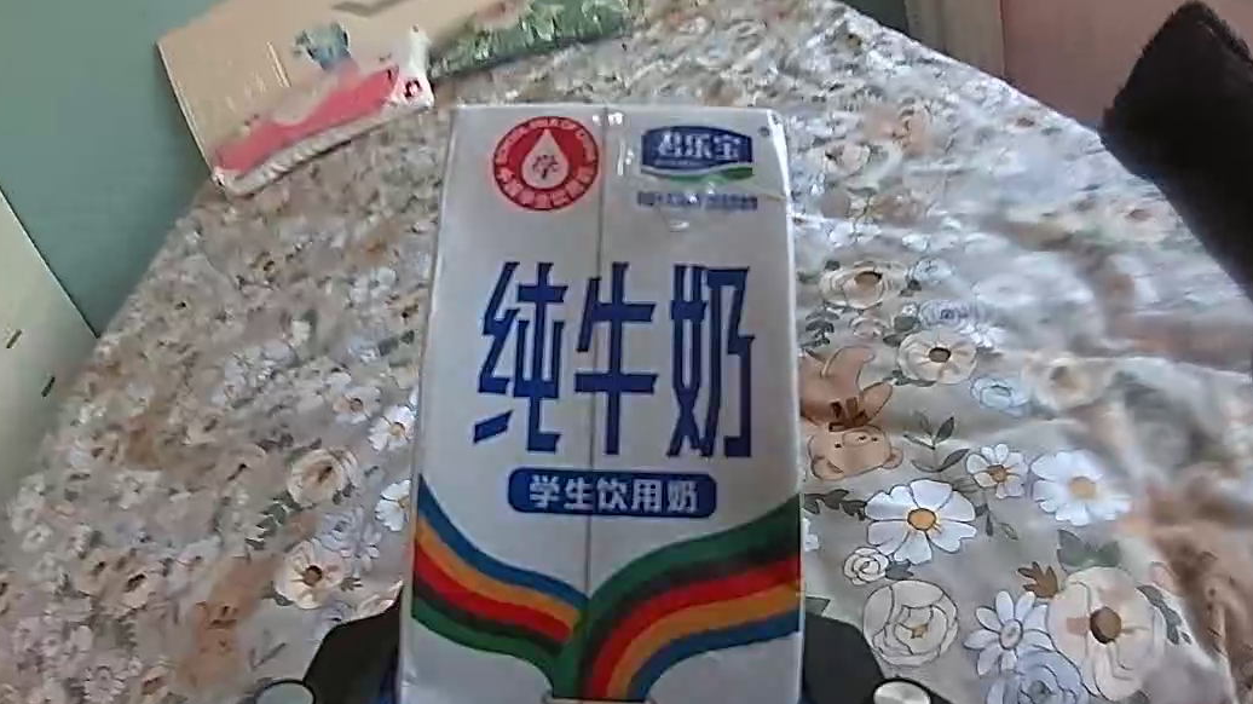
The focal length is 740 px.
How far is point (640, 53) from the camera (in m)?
1.55
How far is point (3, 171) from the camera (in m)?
1.98
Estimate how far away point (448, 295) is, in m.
0.09
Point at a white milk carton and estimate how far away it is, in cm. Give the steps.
Pixel: (602, 519)
Endpoints: (410, 542), (801, 557)
Apparent span = sqrt((801 - 410)**2 + (557 - 542)**2) = 391 px
Physical span ~ 4.7 cm
Depth = focal length * physical span / apparent span = 740 * 4.7 / 391 = 8.9 cm
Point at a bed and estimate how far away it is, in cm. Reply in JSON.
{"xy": [1017, 398], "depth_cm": 54.2}
